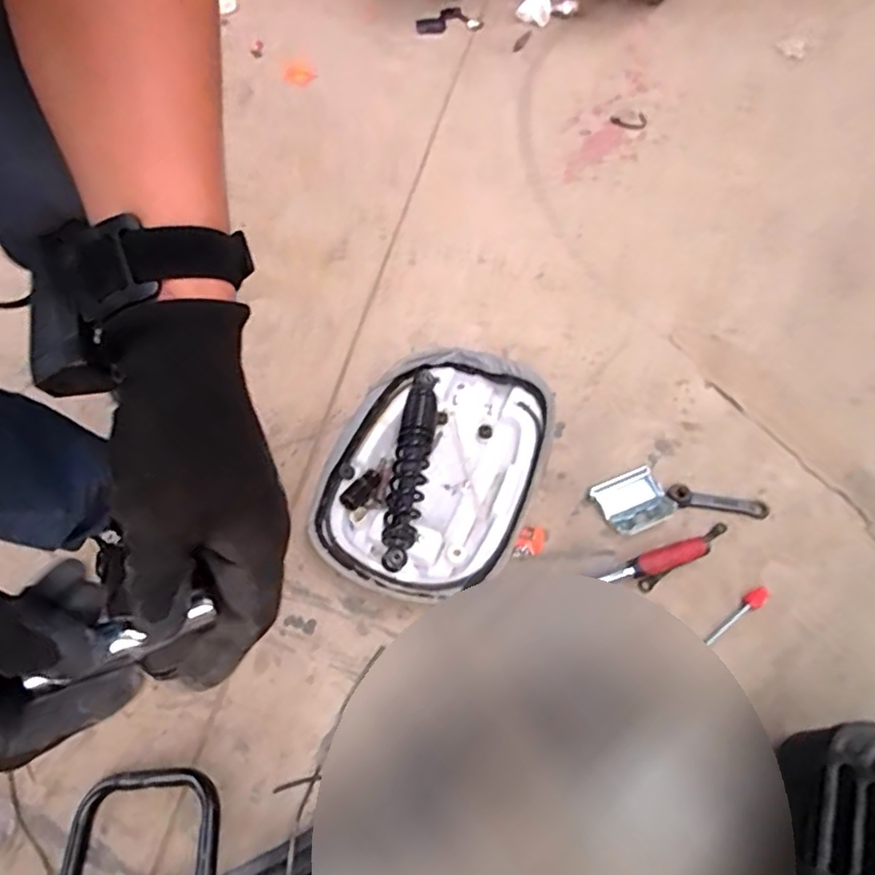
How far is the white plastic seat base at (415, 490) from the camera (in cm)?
81.1
